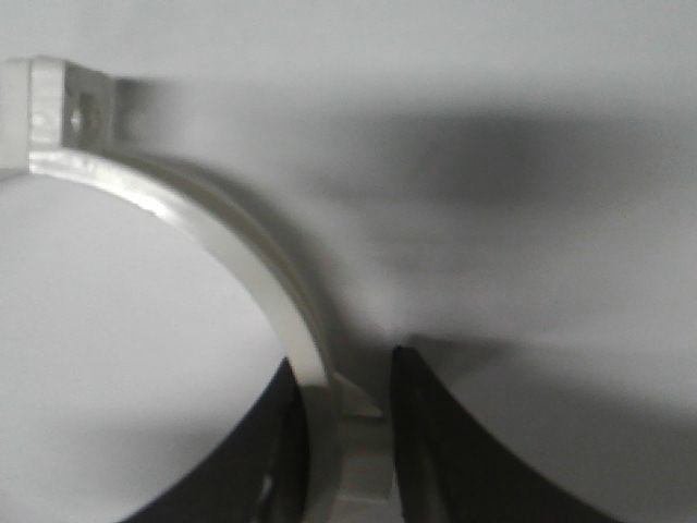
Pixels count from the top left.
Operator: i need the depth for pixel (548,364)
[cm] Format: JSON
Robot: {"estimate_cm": 12.7}
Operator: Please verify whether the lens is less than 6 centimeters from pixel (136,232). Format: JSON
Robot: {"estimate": false}
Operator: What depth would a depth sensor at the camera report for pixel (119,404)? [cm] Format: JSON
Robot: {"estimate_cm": 13.4}
